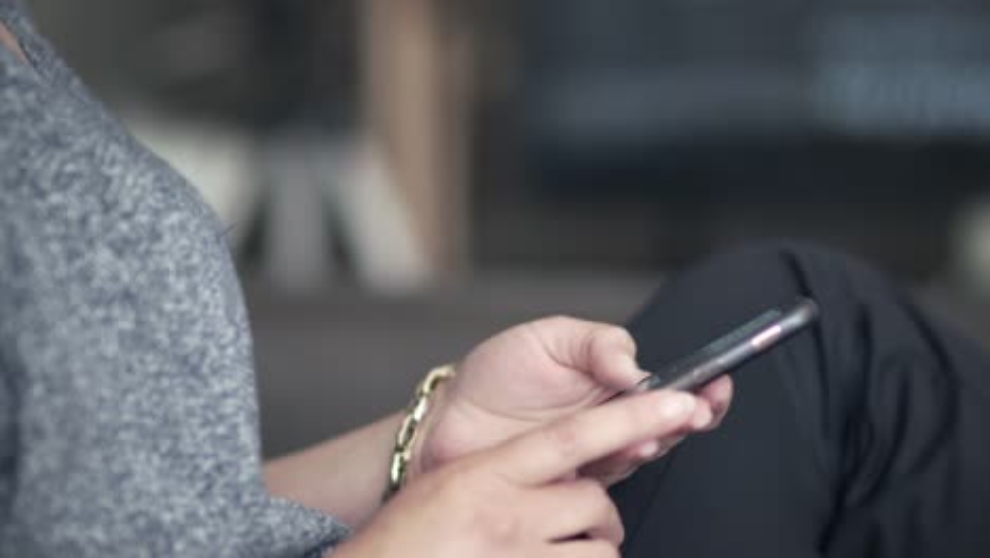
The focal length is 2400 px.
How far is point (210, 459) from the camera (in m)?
0.894
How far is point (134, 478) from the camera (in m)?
0.880
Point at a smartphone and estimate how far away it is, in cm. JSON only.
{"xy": [735, 347], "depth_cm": 94.0}
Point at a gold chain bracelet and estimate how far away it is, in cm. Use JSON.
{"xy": [413, 428], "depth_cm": 107.7}
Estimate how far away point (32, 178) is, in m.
0.882
